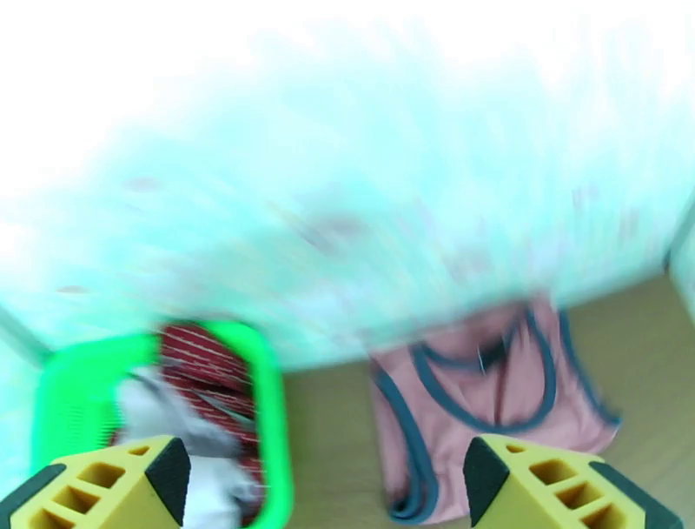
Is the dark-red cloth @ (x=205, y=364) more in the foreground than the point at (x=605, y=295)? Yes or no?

Yes

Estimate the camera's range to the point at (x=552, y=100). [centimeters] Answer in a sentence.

From where the picture was taken, the point at (x=552, y=100) is about 26.3 cm away.

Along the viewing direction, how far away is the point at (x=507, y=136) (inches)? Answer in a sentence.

The point at (x=507, y=136) is at a depth of 11.5 in.

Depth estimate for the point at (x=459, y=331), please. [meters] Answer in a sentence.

The camera sees the point at (x=459, y=331) at a depth of 0.470 m.

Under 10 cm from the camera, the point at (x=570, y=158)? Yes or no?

No

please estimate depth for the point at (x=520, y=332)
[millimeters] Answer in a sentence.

In camera coordinates, the point at (x=520, y=332) has a depth of 434 mm.

